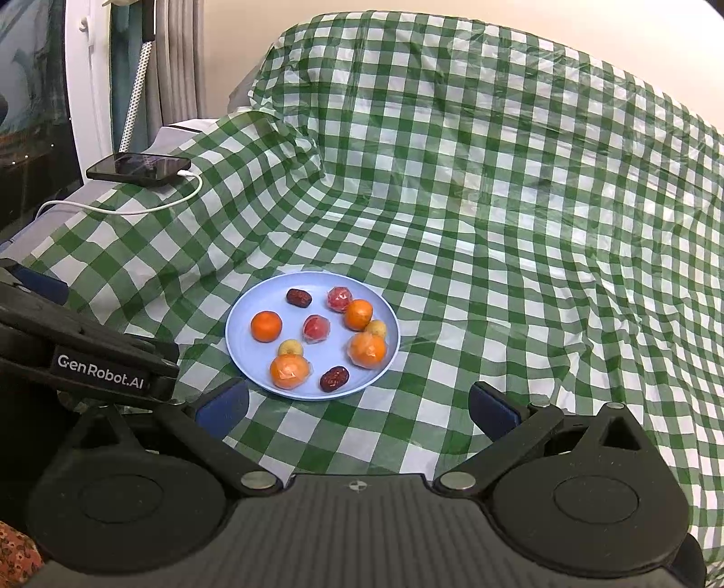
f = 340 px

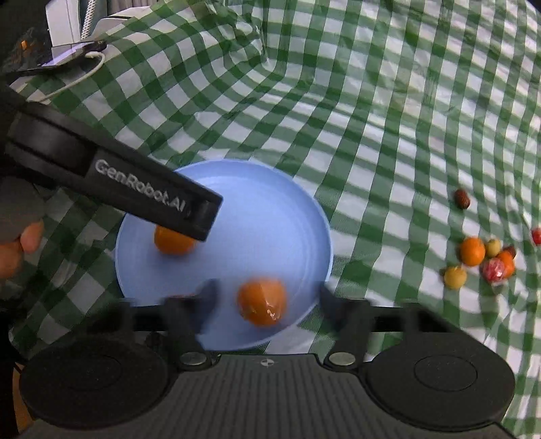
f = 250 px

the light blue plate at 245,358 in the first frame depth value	35.8 cm
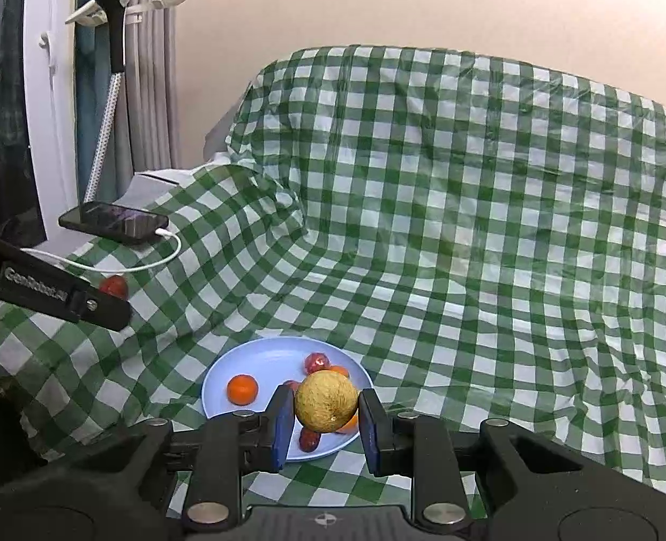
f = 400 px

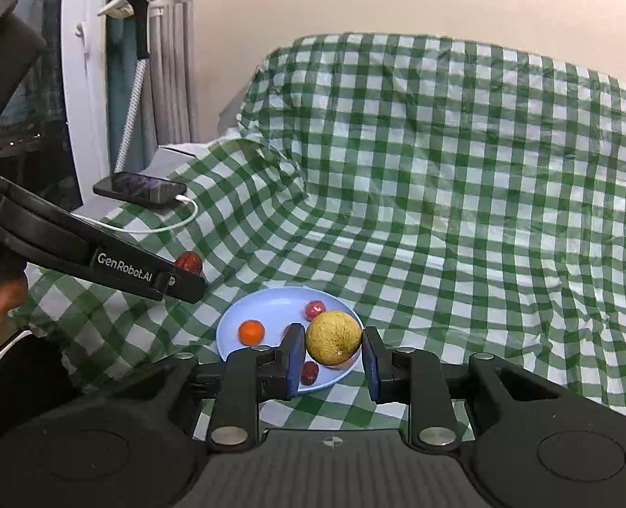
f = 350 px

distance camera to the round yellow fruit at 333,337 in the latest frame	13.4 cm
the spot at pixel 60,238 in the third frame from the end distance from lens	20.0 cm
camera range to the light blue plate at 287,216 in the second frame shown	26.0 cm
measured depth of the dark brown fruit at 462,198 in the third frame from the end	29.1 cm
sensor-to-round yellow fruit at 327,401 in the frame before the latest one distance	13.1 cm
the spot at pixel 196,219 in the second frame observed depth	9.2 cm
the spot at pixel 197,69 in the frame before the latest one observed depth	104.2 cm
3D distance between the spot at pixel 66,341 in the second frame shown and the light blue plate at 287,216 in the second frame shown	22.8 cm
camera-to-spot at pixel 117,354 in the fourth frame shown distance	36.7 cm
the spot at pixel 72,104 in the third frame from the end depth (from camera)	19.2 cm
